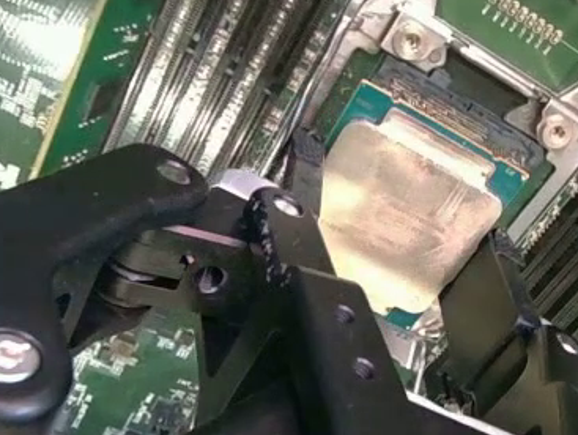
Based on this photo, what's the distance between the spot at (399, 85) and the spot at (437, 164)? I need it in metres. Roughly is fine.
Just about 0.03 m.
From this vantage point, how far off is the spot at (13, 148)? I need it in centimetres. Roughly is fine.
It's about 17 cm away.
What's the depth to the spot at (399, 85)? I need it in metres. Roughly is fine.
About 0.16 m from the camera.
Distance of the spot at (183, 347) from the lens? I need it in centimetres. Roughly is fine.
Its depth is about 20 cm.
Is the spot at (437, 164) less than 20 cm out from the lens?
Yes
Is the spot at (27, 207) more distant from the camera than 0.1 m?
No
